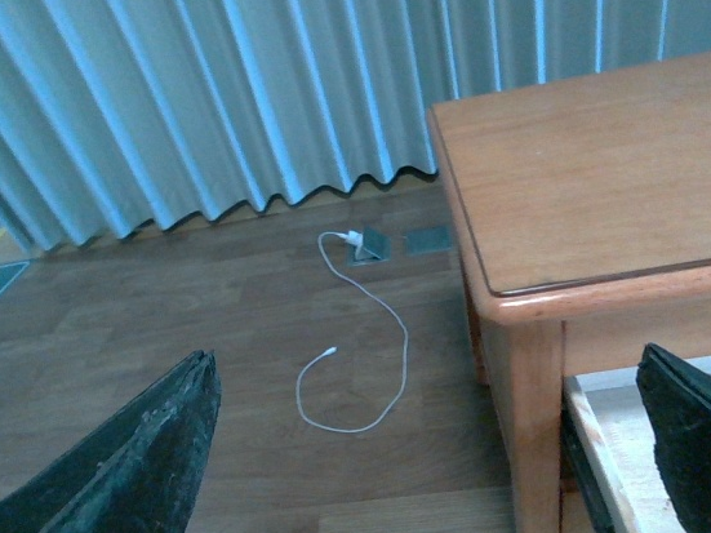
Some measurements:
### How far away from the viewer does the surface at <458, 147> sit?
0.545 m.

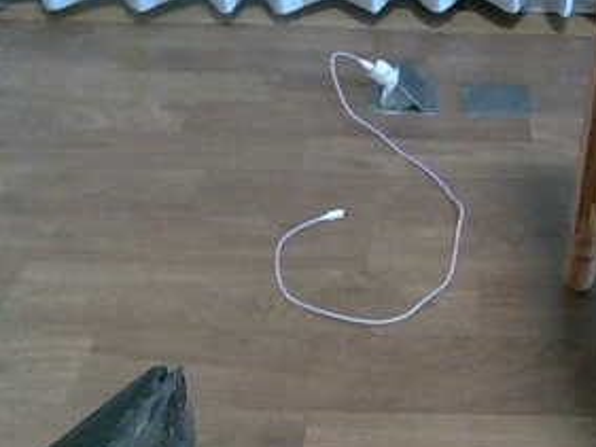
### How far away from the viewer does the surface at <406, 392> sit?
0.850 m.

